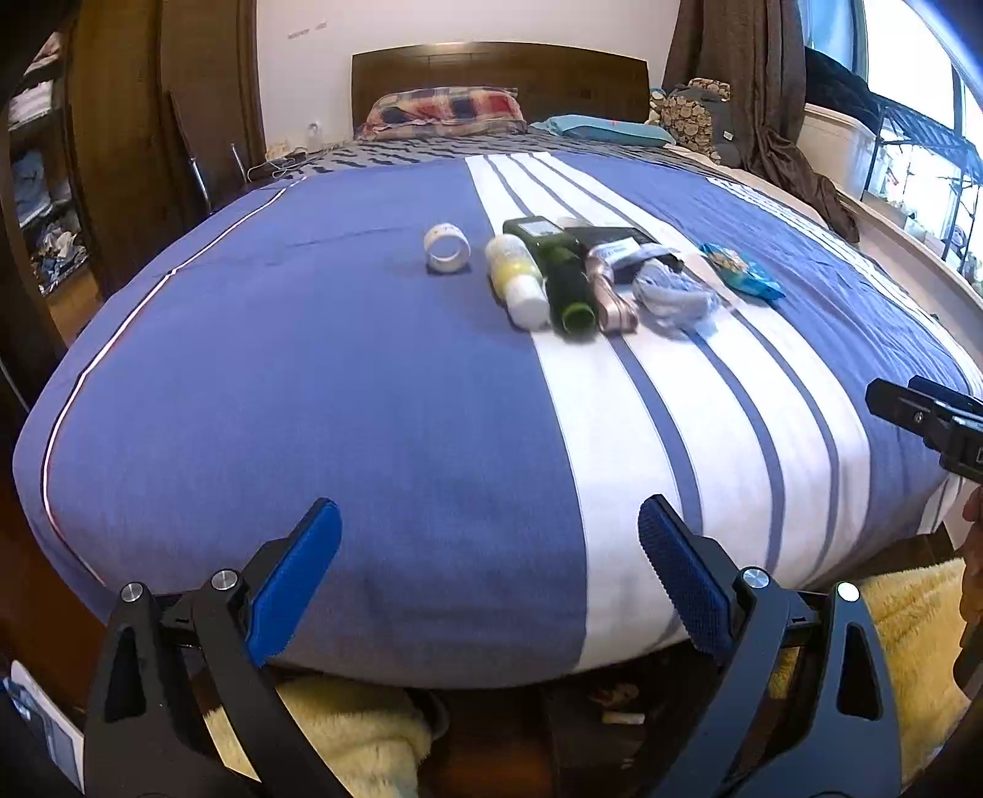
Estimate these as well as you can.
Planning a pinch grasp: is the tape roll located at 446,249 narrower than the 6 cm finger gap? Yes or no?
Yes

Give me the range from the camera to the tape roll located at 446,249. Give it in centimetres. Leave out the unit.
25.9

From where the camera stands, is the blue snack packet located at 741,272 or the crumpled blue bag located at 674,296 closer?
crumpled blue bag

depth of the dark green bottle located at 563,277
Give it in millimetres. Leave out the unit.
218

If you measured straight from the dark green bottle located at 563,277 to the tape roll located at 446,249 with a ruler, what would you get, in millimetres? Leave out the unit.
93

